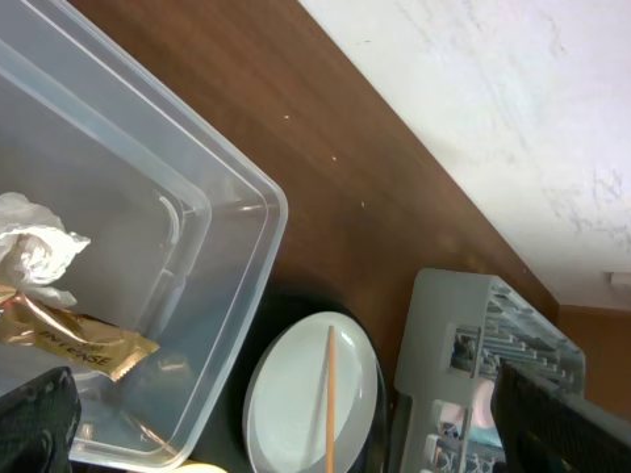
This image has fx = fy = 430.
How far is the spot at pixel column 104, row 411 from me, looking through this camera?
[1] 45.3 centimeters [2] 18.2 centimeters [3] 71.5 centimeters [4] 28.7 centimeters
4
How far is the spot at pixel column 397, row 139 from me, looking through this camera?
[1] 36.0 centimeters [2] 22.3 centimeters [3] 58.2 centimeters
3
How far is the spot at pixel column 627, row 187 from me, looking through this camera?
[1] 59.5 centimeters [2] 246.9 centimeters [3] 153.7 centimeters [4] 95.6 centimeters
1
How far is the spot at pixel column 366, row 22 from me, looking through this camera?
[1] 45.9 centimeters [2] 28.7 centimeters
1
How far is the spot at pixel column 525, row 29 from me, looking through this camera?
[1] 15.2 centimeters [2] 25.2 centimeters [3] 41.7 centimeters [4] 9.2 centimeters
3
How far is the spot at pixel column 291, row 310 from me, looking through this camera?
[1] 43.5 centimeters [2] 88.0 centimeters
1
